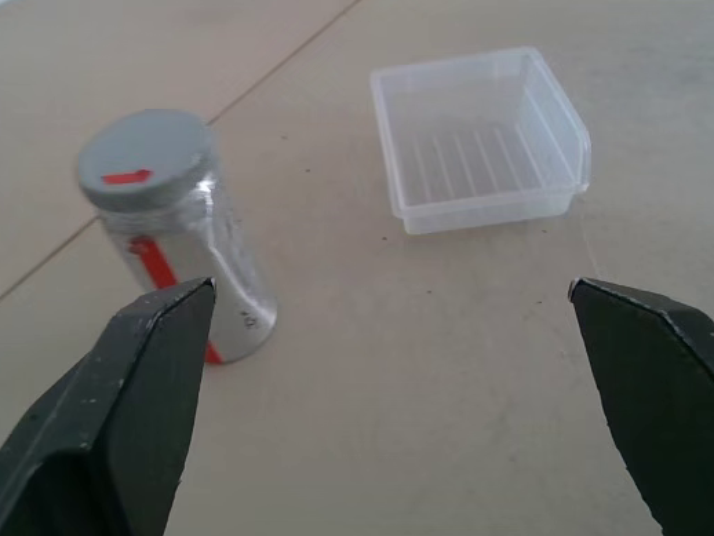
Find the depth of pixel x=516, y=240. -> 26.9 cm
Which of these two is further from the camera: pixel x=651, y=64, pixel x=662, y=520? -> Pixel x=651, y=64
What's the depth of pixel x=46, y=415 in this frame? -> 6.2 cm
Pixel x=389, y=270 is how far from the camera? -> 26.6 cm
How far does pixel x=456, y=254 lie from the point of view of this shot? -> 26.8 cm
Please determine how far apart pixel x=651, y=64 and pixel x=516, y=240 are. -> 18.8 cm
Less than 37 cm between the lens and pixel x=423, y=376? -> Yes
